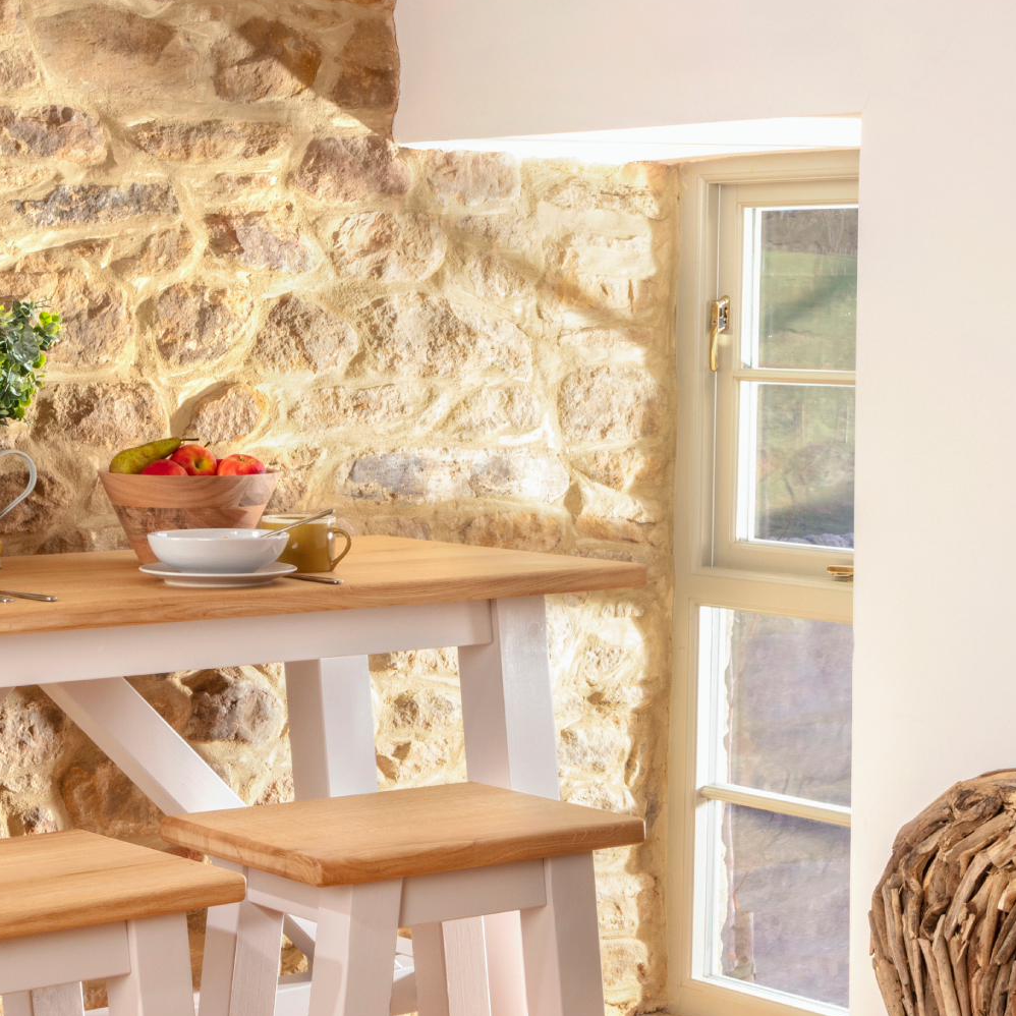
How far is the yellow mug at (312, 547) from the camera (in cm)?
296.5
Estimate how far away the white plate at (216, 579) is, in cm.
287.5
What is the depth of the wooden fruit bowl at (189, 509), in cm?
295.3
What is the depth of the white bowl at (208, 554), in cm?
283.8
